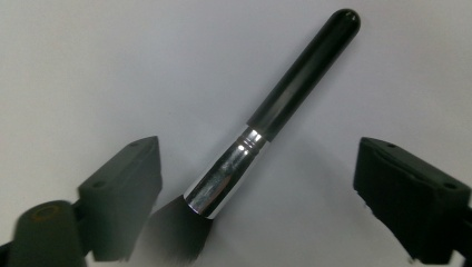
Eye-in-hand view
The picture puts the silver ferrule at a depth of 12.4 centimeters.
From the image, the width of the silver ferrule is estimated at 1.6 centimeters.
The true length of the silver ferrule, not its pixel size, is 5.0 centimeters.
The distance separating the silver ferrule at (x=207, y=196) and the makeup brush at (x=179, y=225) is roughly 2.0 centimeters.
